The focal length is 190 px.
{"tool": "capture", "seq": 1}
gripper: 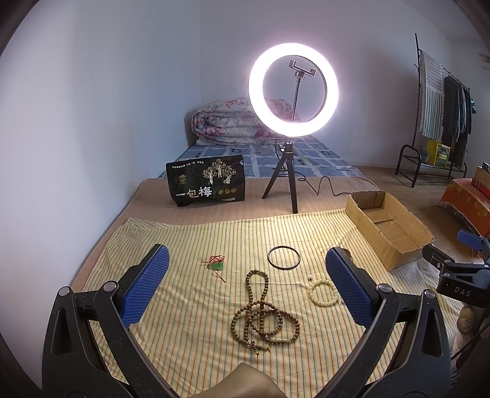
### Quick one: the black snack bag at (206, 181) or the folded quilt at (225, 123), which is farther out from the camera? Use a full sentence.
Comparing the folded quilt at (225, 123) with the black snack bag at (206, 181), the object at greater depth is the folded quilt.

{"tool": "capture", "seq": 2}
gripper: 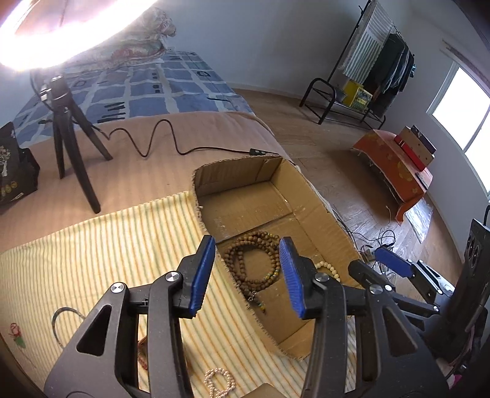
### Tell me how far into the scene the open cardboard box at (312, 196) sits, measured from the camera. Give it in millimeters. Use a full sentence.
The distance from the camera to the open cardboard box at (312, 196) is 284 millimetres.

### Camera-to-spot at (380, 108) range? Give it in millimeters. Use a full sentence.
The estimated depth of the spot at (380, 108) from the camera is 1712 millimetres.

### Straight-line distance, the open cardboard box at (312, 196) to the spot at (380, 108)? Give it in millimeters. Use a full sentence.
As the crow flies, the open cardboard box at (312, 196) to the spot at (380, 108) is 2351 millimetres.

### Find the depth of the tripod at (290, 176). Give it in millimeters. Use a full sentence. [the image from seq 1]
The distance from the camera to the tripod at (290, 176) is 528 millimetres.

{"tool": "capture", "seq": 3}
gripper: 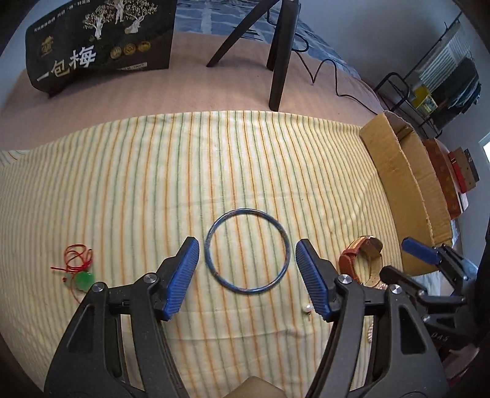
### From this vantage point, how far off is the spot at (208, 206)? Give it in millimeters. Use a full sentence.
Seen from the camera, the spot at (208, 206) lies at a depth of 150 millimetres.

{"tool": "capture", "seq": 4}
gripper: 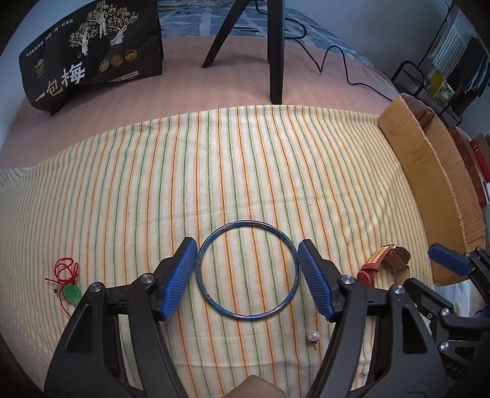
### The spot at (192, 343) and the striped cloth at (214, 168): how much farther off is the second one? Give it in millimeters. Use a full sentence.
Measured from the camera, the striped cloth at (214, 168) sits behind the spot at (192, 343) by 56 millimetres.

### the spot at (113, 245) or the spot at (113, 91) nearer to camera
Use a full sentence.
Depth-wise, of the spot at (113, 245) and the spot at (113, 91), the nearer is the spot at (113, 245).

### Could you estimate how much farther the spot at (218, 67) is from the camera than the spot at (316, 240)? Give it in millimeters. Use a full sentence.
The difference in camera distance, the spot at (218, 67) minus the spot at (316, 240), is 93 millimetres.

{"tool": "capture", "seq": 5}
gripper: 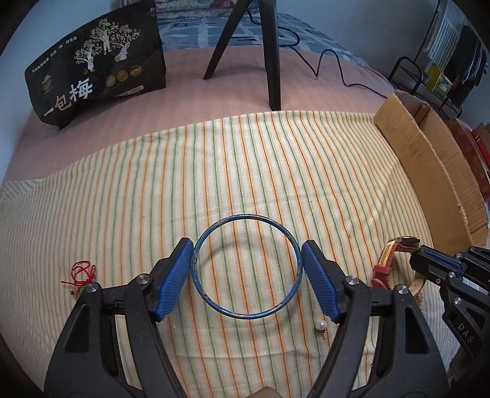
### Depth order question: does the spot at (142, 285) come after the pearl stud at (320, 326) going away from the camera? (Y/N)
N

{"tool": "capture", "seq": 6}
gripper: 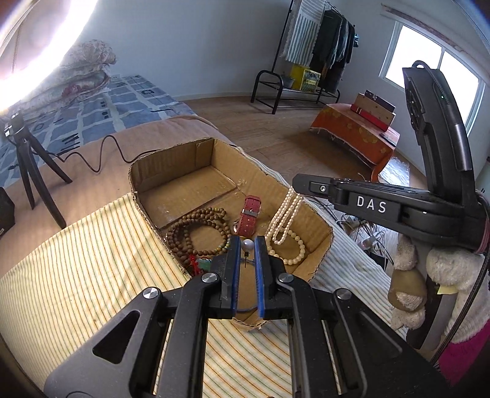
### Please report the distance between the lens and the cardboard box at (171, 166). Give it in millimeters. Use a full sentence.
Judging by eye, the cardboard box at (171, 166) is 293 millimetres from the camera.

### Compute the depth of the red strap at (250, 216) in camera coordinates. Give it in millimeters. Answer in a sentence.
The distance from the camera to the red strap at (250, 216) comes out to 225 millimetres.

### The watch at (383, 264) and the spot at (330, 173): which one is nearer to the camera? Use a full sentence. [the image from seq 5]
Between the spot at (330, 173) and the watch at (383, 264), the nearer to the camera turns out to be the watch at (383, 264).

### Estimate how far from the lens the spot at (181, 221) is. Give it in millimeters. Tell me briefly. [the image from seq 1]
The spot at (181, 221) sits 500 millimetres from the camera.

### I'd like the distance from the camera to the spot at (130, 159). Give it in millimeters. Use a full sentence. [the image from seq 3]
Along the camera's viewing axis, the spot at (130, 159) is 144 millimetres out.

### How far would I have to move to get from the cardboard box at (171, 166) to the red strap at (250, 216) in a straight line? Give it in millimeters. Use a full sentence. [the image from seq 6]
The distance separating the cardboard box at (171, 166) and the red strap at (250, 216) is roughly 160 millimetres.

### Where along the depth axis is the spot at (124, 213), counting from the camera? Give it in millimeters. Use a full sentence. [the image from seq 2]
The spot at (124, 213) has a depth from the camera of 228 millimetres.

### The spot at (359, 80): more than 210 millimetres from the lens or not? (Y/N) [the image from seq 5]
Y

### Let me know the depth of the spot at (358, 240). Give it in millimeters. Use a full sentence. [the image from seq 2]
The spot at (358, 240) lies at roughly 795 millimetres from the camera.

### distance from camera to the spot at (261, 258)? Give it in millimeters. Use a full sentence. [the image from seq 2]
The camera sees the spot at (261, 258) at a depth of 251 millimetres.

